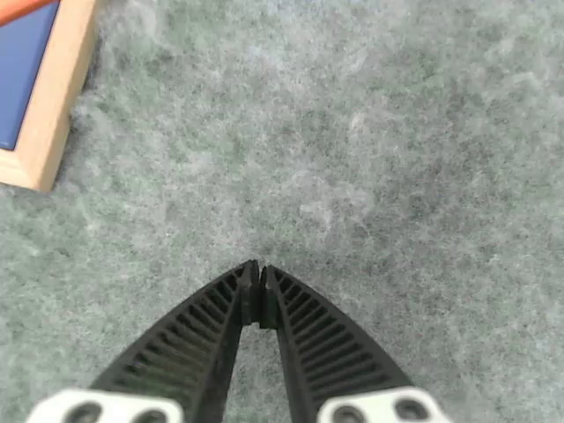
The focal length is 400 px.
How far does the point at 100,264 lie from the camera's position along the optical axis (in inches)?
5.13

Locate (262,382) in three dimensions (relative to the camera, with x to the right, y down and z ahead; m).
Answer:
(-0.010, 0.057, 0.134)

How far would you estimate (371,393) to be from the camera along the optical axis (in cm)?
7.8

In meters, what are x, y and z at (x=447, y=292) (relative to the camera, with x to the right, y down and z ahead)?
(0.058, 0.030, 0.147)

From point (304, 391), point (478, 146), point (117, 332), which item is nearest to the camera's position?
point (304, 391)

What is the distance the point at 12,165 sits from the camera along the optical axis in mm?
121

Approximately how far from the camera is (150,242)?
133 millimetres

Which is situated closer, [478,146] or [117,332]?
[117,332]

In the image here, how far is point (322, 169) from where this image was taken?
0.469 feet

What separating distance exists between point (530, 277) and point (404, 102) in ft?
0.269

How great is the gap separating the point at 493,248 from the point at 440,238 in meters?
0.021

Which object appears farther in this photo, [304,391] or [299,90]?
[299,90]

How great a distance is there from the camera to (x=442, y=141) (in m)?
0.150

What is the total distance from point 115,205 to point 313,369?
8.6 cm

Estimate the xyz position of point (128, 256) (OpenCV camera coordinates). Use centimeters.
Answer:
(-5.4, 1.5, 13.2)

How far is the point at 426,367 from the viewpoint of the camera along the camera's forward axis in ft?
0.470

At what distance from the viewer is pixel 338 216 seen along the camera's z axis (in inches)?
5.62

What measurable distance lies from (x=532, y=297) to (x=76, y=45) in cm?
18.3

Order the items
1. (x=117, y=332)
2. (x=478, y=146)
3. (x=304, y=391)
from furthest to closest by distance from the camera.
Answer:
1. (x=478, y=146)
2. (x=117, y=332)
3. (x=304, y=391)

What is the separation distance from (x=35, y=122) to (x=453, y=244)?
14.7 cm

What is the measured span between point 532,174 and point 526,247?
0.028 meters

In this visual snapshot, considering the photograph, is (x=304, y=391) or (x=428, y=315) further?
(x=428, y=315)

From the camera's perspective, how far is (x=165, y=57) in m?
0.138
